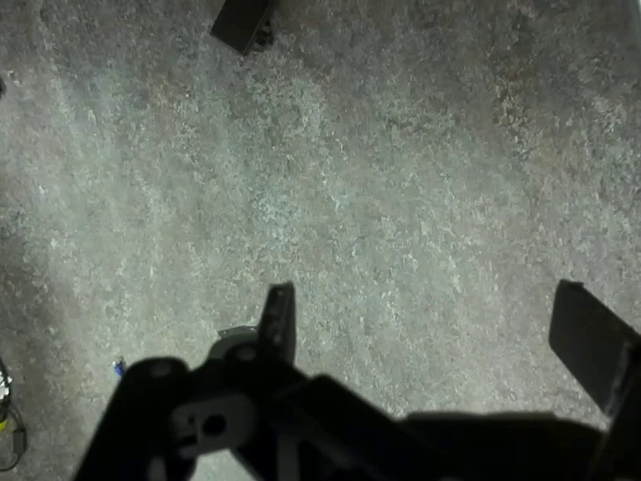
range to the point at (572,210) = 84.1cm
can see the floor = Yes
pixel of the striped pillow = Not in this picture
